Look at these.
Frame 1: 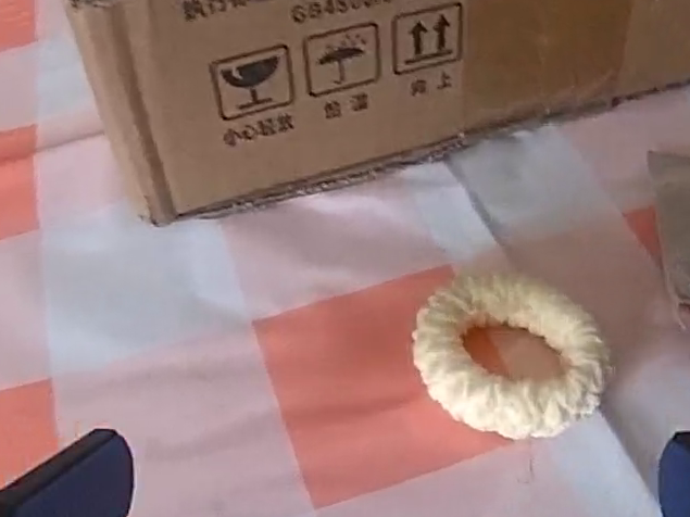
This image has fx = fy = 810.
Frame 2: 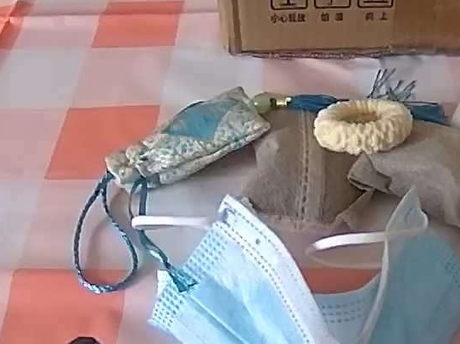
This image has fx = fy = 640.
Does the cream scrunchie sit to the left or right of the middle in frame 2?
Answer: right
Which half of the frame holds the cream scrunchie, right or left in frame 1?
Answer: right
